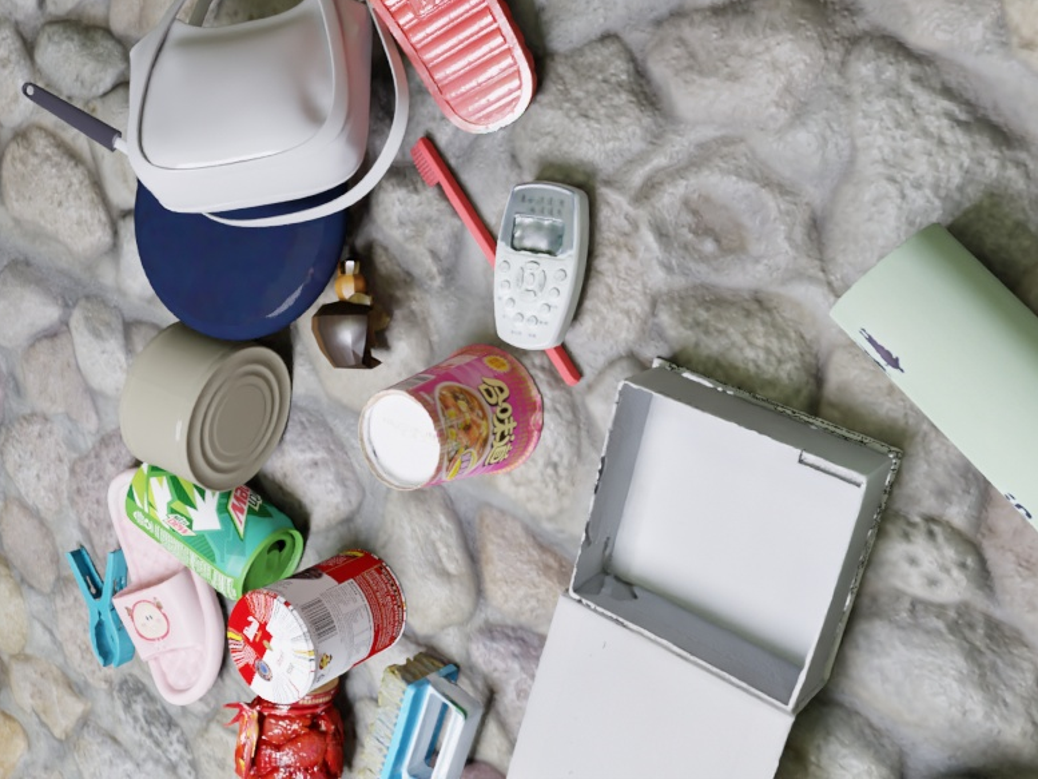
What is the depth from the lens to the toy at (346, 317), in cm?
94.0
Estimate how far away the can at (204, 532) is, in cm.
104.7
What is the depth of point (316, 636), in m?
0.916
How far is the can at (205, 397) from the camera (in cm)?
100.1
